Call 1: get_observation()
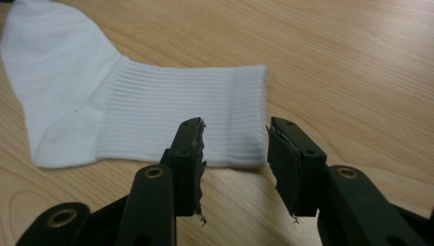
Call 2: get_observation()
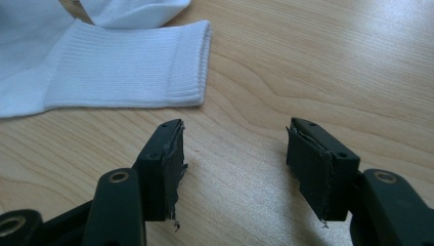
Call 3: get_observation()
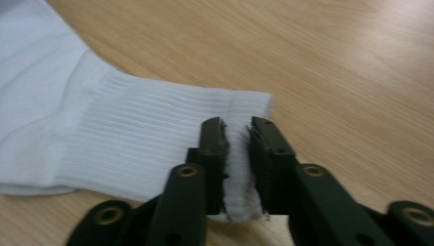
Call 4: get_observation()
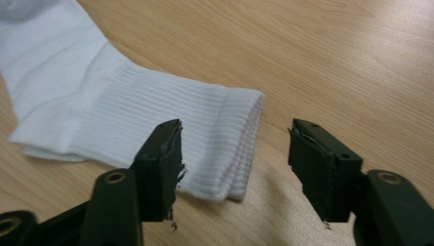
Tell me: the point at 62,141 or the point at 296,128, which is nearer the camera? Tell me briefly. Going with the point at 296,128.
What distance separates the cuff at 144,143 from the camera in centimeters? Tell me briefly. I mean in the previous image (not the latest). Estimated at 11.8 centimeters.
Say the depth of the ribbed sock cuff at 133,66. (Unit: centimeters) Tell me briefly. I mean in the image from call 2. Somewhere near 15.0 centimeters.
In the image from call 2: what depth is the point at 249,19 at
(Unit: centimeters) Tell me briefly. Close to 17.2 centimeters.
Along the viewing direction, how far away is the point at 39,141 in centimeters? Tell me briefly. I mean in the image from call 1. The depth is 14.7 centimeters.
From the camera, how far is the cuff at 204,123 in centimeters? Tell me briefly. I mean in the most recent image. The camera is 14.4 centimeters from the cuff at 204,123.
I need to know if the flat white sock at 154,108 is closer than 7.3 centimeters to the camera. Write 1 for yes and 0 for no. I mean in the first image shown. 0
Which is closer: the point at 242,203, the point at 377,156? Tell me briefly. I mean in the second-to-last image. The point at 242,203 sits closer.
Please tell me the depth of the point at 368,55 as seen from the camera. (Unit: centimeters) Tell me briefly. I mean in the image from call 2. About 14.2 centimeters.
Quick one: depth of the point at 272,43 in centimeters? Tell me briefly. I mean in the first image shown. It's 17.3 centimeters away.
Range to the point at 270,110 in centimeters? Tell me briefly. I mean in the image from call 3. Depth: 14.0 centimeters.
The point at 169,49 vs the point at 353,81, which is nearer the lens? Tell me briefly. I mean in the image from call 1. Going with the point at 353,81.
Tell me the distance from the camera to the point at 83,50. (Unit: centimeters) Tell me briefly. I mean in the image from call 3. The depth is 17.0 centimeters.
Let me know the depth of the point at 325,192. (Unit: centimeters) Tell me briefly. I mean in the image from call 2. Estimated at 6.8 centimeters.
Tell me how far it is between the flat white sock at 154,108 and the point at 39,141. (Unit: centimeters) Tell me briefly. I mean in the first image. Around 7.9 centimeters.
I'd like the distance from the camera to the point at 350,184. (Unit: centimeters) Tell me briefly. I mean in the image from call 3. 11.8 centimeters.
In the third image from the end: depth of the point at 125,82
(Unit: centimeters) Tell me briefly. Around 14.4 centimeters.
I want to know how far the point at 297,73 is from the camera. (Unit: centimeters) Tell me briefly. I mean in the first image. The depth is 15.6 centimeters.
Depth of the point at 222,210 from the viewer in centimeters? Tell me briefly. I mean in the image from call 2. Depth: 10.2 centimeters.
